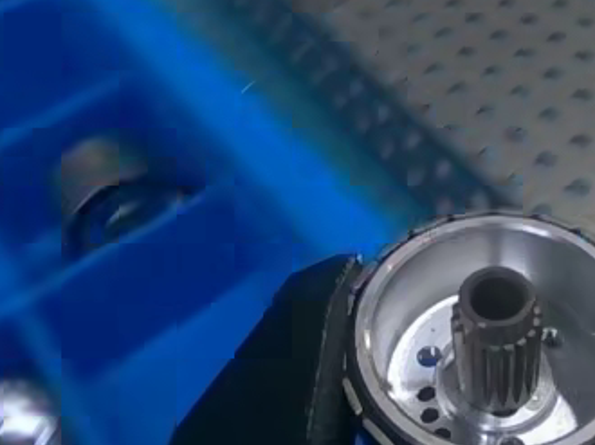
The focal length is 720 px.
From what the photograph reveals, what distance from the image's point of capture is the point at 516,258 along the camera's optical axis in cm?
9.1

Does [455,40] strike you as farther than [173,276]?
Yes

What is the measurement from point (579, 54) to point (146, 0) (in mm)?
150

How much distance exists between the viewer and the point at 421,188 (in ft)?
0.671

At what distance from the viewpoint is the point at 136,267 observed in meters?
0.172

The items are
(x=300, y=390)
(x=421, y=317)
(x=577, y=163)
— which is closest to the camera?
(x=300, y=390)

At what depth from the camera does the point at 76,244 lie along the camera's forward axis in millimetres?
193

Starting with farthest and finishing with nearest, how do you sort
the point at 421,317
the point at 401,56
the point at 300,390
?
1. the point at 401,56
2. the point at 421,317
3. the point at 300,390

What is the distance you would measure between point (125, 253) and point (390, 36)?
15.0 cm

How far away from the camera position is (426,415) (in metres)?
0.082

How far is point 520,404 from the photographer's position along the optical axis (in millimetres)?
79

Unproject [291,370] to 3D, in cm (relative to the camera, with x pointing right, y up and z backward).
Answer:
(-0.1, -1.6, -7.6)

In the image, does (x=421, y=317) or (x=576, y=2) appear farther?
(x=576, y=2)

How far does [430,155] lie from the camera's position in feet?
0.646

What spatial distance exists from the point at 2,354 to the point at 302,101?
0.128 metres

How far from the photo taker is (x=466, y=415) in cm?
8.0

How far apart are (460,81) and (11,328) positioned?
163mm

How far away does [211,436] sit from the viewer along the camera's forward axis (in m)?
0.068

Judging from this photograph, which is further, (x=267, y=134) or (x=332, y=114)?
(x=332, y=114)

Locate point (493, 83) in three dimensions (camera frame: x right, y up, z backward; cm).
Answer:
(6.9, 4.9, -24.5)

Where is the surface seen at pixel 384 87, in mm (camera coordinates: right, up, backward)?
(26, 40, -208)

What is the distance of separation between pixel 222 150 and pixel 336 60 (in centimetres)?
7.9
